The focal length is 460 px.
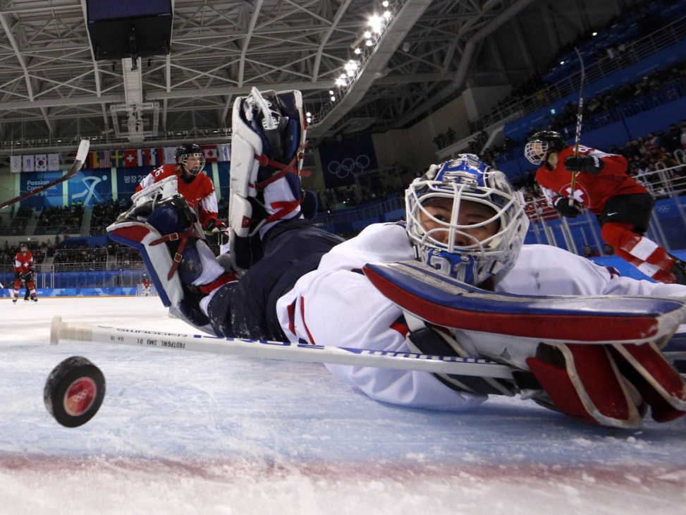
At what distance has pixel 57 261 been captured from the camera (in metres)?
18.7

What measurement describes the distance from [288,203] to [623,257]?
2258 millimetres

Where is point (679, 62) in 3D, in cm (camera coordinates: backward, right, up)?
(-1065, 775, 449)

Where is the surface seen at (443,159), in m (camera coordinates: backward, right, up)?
(-19.69, 4.26, 4.16)

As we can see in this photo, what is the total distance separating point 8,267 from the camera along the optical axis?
15.6 meters

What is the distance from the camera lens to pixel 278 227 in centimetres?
212

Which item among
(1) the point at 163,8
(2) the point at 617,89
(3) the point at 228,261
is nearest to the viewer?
(3) the point at 228,261

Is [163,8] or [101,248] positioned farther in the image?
[101,248]

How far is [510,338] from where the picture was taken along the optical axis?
796 mm

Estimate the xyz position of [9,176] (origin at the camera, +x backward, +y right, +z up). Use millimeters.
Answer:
(-21865, -15726, 3841)

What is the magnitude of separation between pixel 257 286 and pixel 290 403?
1.83ft

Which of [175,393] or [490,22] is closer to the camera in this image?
[175,393]

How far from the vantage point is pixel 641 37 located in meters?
12.3

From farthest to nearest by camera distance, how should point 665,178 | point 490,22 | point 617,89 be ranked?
point 490,22, point 617,89, point 665,178

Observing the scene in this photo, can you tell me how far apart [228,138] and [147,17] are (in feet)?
45.7

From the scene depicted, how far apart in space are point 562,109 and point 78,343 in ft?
47.4

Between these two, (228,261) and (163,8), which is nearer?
(228,261)

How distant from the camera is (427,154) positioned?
22.1m

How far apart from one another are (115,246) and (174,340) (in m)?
20.6

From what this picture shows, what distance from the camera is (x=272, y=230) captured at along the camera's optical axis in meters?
2.14

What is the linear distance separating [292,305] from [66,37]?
16903 mm

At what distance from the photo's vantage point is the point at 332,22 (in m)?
13.7

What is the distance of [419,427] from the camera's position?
2.92 feet
